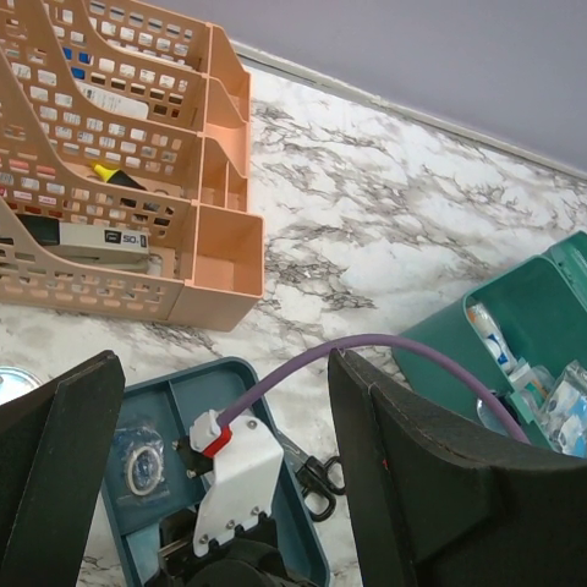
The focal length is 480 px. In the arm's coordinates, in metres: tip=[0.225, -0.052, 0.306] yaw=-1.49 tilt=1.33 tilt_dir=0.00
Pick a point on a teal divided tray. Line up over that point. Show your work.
Teal divided tray: pixel (171, 400)
Where the gripper would land: (130, 463)
Error right in the picture ≈ 0.031 m
Error up in the picture ≈ 0.055 m
Picture right, in the arm's axes = (cos(yaw), sin(yaw)) = (cos(-1.49), sin(-1.49)) = (0.081, -0.997)
Picture up, in the arm's axes = (-sin(yaw), cos(yaw)) = (0.997, 0.081)
Move = error right * picture right + error up * picture up = 0.031 * (0.081, -0.997) + 0.055 * (0.997, 0.081) = (0.057, -0.026) m
Goal = tip + move = (0.225, -0.052) + (0.057, -0.026) = (0.282, -0.078) m
Distance to move = sqrt(0.057^2 + (-0.026)^2) = 0.063 m
Lined up to begin with (within 0.02 m)? 0.063 >= 0.02, so no
